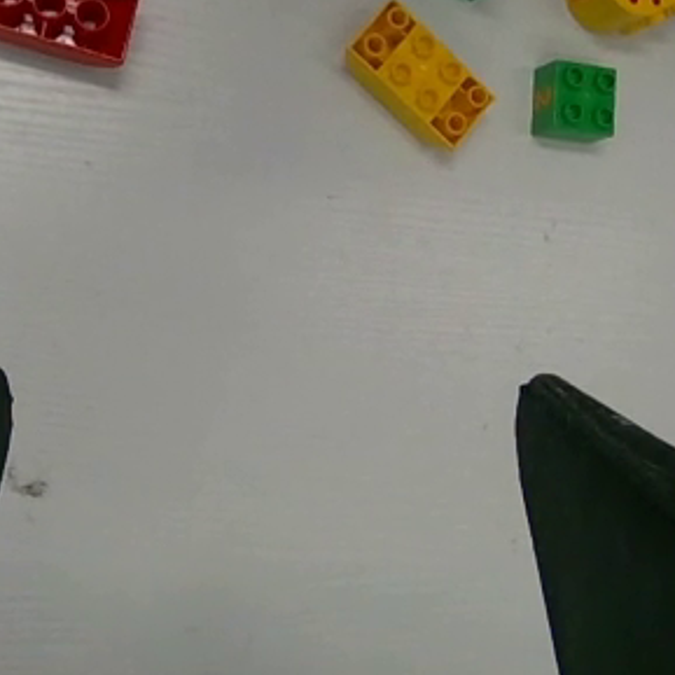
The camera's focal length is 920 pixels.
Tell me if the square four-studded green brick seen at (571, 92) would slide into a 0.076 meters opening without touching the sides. yes
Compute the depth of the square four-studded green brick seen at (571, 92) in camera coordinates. 403 millimeters
